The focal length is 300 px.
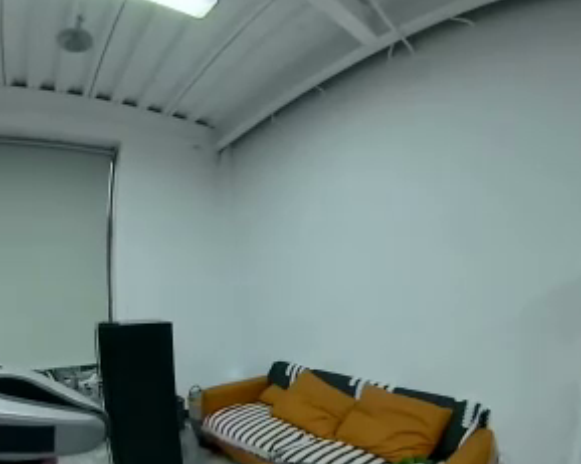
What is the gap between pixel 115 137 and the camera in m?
2.746

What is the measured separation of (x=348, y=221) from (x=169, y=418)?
1718mm

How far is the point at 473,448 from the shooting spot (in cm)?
98.3

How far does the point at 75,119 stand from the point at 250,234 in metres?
1.957

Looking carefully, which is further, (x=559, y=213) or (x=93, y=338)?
(x=93, y=338)

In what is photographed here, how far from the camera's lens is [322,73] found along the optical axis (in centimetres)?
220.1

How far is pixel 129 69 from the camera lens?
7.587ft

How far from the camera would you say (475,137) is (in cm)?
152.1

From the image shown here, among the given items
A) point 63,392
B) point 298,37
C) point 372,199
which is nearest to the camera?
point 63,392

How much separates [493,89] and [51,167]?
11.173 ft

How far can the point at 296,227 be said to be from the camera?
2.477m

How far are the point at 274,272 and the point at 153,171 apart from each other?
5.168ft

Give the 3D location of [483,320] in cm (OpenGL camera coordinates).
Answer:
(97.2, -39.6, -132.3)

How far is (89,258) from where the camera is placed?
257.0 centimetres

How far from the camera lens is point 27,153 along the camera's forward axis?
2.364m

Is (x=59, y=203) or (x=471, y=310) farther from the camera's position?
(x=59, y=203)

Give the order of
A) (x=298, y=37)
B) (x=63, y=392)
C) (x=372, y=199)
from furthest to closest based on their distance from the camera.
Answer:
(x=298, y=37)
(x=372, y=199)
(x=63, y=392)

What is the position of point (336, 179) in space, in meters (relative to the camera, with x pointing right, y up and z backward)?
(0.328, 0.380, -2.229)

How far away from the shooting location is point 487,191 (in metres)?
1.431

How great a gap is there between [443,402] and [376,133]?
5.559ft

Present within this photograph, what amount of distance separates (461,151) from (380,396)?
143.1cm

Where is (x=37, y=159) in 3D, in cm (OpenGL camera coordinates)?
(-229.4, 79.8, -241.7)

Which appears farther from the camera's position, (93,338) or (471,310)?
(93,338)
